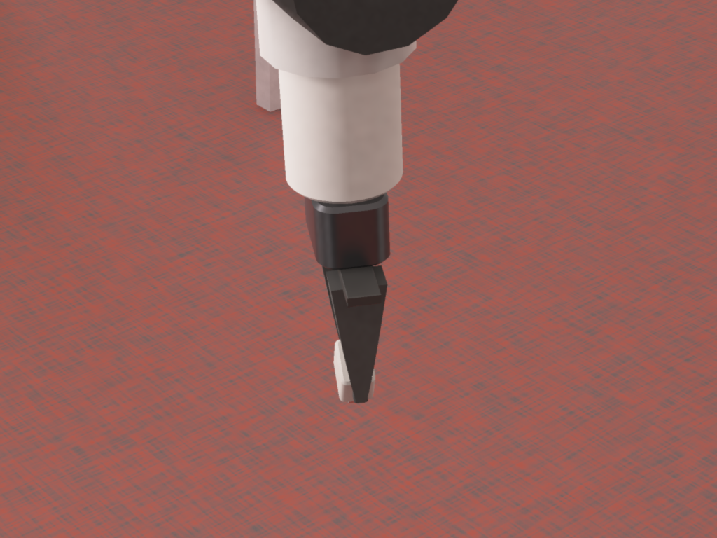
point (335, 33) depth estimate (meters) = 0.85
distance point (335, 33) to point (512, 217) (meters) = 2.24
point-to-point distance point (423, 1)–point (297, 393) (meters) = 1.78
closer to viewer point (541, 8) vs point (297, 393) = point (297, 393)
